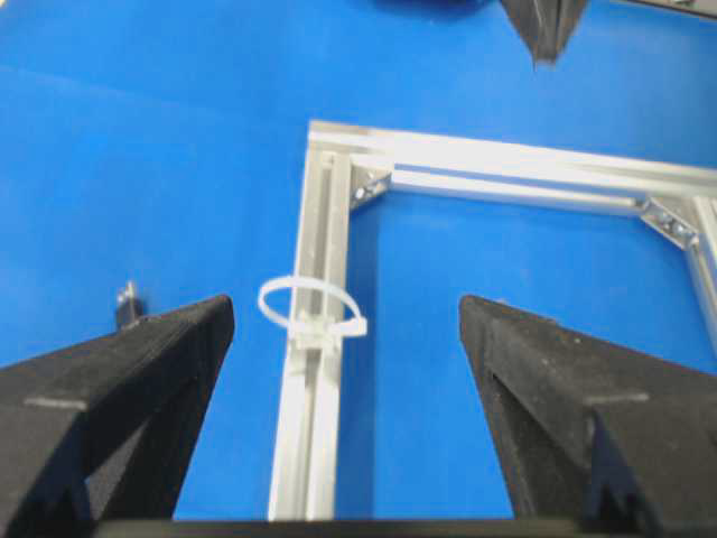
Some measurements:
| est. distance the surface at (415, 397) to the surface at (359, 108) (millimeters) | 240 |
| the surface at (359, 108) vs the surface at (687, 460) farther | surface at (359, 108) |
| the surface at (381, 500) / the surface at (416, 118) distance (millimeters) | 294 |
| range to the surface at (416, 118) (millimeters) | 544 |
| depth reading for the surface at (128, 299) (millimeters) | 408 |
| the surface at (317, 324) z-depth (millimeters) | 383 |
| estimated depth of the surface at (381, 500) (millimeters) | 366 |
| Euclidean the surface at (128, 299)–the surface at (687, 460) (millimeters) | 367 |
